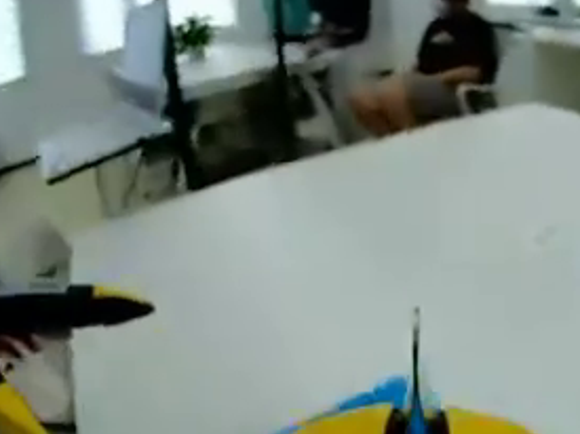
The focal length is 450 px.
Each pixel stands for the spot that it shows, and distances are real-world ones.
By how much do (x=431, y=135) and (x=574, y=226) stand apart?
0.456 meters

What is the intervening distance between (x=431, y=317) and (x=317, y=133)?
2109mm

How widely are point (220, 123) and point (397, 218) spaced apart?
2.278 metres

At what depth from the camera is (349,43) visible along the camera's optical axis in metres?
2.336

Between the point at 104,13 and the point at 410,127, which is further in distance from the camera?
the point at 104,13

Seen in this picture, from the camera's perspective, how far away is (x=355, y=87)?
7.904 ft

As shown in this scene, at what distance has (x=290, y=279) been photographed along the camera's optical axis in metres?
0.545

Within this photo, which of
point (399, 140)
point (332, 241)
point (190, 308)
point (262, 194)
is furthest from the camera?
point (399, 140)

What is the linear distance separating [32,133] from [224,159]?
2416 mm

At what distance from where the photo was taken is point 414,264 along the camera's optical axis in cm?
53.2

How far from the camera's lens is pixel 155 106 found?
817 mm

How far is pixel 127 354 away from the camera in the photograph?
46.0 centimetres

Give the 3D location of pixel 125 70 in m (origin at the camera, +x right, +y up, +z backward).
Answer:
(-0.410, 0.332, -0.983)

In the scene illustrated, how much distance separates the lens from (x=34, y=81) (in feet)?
11.686

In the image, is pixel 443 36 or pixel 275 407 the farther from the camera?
pixel 443 36

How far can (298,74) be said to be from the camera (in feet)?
7.216

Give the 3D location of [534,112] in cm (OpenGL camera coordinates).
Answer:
(62.2, 27.1, -100.5)
